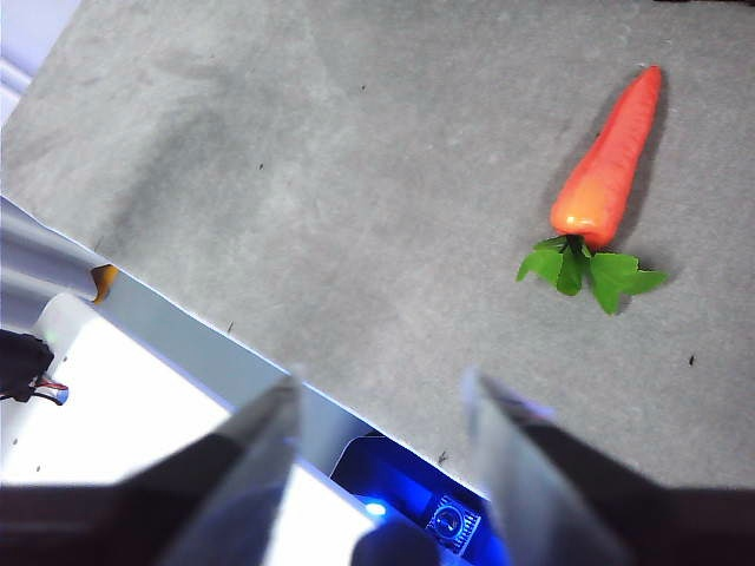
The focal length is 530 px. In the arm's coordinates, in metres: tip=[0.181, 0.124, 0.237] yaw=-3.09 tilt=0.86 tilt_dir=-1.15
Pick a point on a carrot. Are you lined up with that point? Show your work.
Carrot: at (591, 203)
Where the gripper would land, going straight down: (526, 466)
Gap right in the image ~ 0.061 m
Gap up in the image ~ 0.152 m
Image right, in the arm's axes = (cos(yaw), sin(yaw)) = (cos(-3.09), sin(-3.09)) = (-0.999, -0.052)
Image up, in the arm's axes = (-sin(yaw), cos(yaw)) = (0.052, -0.999)
Move = gap right * image right + gap up * image up = 0.061 * (-0.999, -0.052) + 0.152 * (0.052, -0.999) = (-0.053, -0.155) m
Target = tip + move = (0.181, 0.124) + (-0.053, -0.155) = (0.128, -0.031) m
Length of the move = sqrt((-0.053)**2 + (-0.155)**2) = 0.164 m
Lined up (within 0.02 m)? 0.164 >= 0.02, so no
